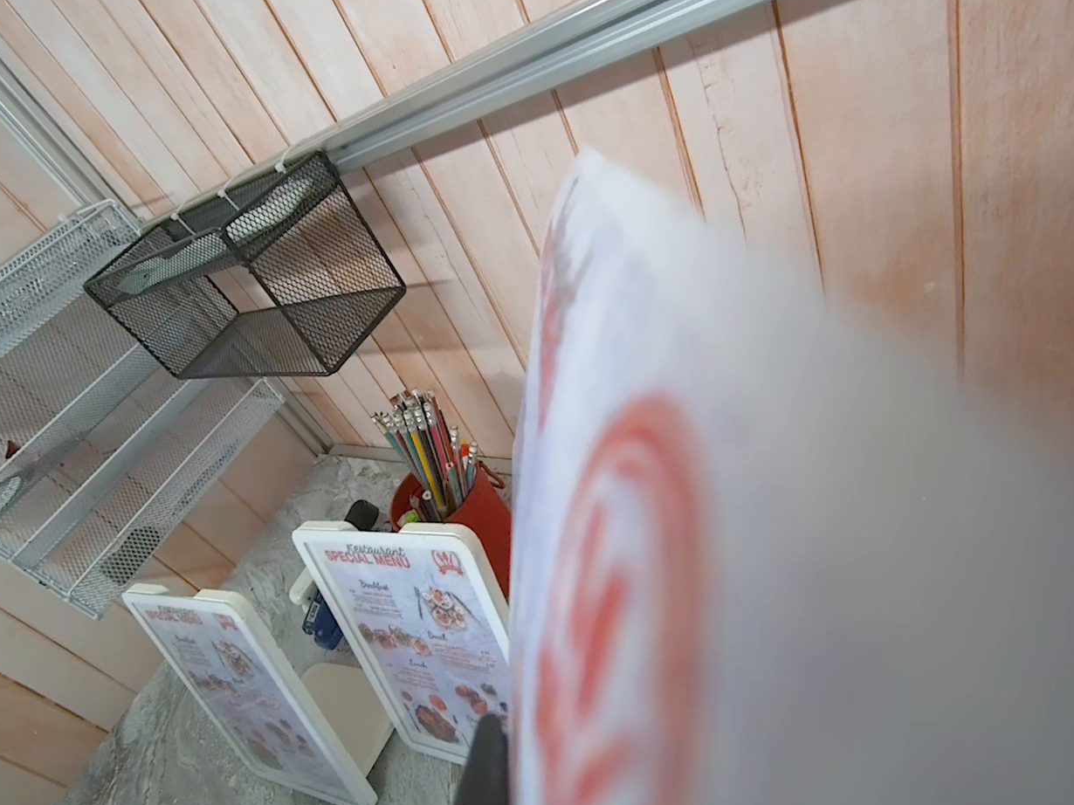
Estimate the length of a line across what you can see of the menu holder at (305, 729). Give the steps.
Actual size ~ 24.7 cm
Opposite edges: (128, 608), (373, 764)
Apparent size = sqrt((373 - 128)**2 + (764 - 608)**2) = 290 px
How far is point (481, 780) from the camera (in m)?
0.077
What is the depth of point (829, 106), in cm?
32.3
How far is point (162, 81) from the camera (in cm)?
56.9
